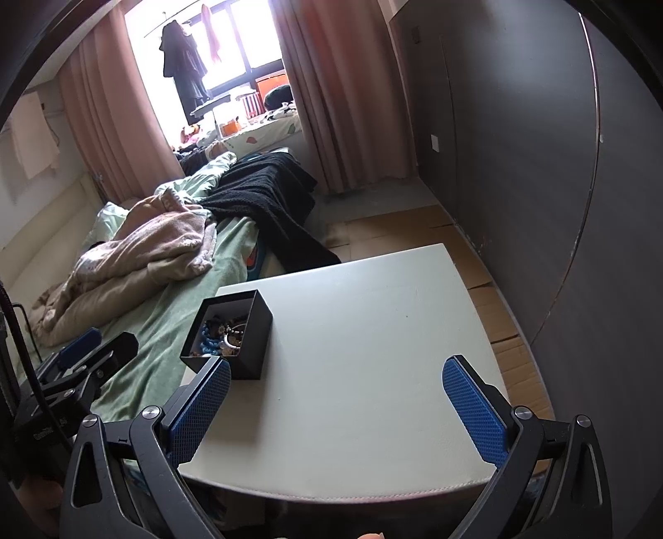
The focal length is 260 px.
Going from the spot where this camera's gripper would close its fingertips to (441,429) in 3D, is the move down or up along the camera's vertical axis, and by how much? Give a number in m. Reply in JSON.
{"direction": "down", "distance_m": 0.106}

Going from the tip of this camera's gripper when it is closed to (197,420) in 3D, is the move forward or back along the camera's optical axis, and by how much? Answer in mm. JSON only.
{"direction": "back", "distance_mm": 56}

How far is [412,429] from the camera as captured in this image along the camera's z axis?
0.714 ft

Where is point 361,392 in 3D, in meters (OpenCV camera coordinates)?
(0.029, 0.119, 0.267)

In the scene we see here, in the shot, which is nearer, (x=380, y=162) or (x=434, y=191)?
(x=434, y=191)

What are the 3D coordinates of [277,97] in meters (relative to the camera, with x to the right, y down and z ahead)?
(-0.407, -1.318, 1.409)

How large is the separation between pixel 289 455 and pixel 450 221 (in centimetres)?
126.9

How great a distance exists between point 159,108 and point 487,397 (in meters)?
2.328

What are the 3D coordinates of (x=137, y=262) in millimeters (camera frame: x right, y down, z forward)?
(-529, -62, 533)

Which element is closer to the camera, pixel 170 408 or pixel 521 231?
pixel 170 408

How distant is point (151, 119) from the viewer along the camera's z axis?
3.891 ft

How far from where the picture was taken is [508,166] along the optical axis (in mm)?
566

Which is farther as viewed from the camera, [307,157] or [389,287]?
[307,157]

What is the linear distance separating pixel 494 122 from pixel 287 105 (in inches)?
53.51

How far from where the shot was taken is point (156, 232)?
558mm

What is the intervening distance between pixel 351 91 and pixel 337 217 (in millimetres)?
807

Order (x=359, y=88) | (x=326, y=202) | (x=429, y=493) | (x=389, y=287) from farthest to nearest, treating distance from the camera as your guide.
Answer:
(x=326, y=202)
(x=359, y=88)
(x=389, y=287)
(x=429, y=493)

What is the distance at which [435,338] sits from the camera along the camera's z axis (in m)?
0.287

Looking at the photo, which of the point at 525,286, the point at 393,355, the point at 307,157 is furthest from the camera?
the point at 307,157

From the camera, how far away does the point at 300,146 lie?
1.499 m

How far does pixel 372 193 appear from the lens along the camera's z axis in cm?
161.0

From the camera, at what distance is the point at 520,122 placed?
422 mm

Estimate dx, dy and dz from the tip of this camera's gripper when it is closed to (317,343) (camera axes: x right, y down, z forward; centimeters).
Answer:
(-2.5, 4.1, 20.3)

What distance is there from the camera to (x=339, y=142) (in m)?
1.397

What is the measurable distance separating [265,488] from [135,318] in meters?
0.533

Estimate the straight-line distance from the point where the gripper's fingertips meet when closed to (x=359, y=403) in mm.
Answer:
159

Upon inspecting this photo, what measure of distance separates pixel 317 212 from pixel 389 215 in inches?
19.17
